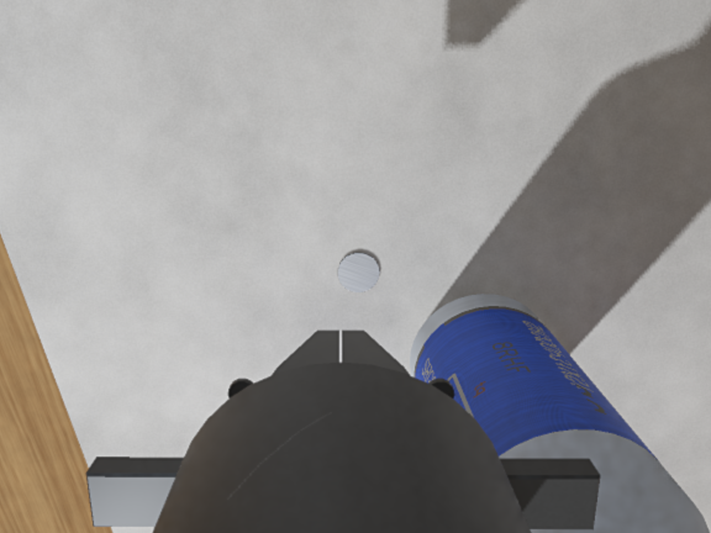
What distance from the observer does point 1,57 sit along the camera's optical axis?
0.794ft

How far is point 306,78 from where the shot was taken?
25.2 cm

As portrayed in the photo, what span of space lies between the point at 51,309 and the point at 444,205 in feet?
0.617

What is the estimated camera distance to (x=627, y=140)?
26.7 centimetres

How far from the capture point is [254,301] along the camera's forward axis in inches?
11.12

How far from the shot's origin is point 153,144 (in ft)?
0.842

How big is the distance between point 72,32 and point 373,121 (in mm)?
128

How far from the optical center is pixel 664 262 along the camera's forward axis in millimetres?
287

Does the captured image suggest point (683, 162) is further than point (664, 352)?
No

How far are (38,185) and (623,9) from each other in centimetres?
25.7

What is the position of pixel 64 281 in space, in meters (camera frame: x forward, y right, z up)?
(0.274, -0.134, -0.007)

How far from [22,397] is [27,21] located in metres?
0.929

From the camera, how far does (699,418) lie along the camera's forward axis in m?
0.315

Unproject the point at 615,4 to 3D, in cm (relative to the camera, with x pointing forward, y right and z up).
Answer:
(24.9, 10.5, 10.6)

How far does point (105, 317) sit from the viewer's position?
28.1cm
